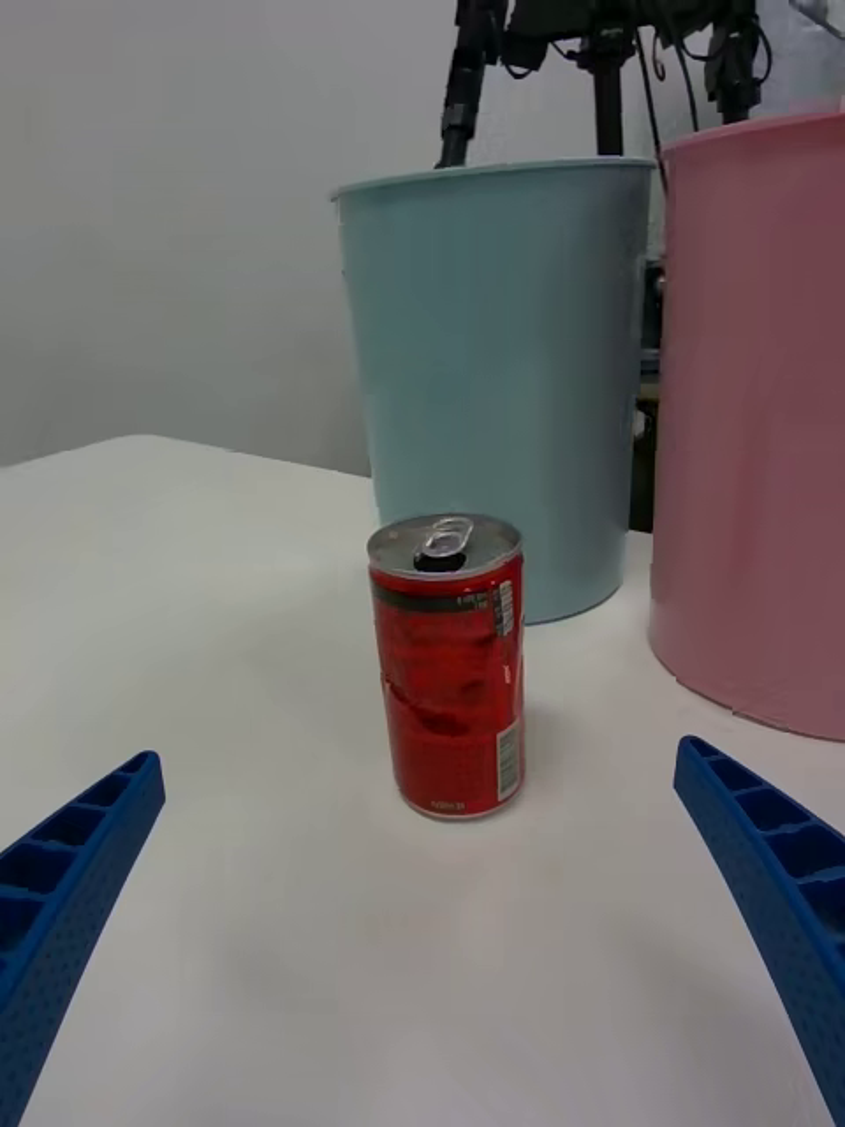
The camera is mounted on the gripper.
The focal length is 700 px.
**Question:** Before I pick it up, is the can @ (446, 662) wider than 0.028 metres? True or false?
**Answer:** True

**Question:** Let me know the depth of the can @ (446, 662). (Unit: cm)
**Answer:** About 22.2 centimetres

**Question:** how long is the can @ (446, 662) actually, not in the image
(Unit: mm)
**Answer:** About 111 millimetres

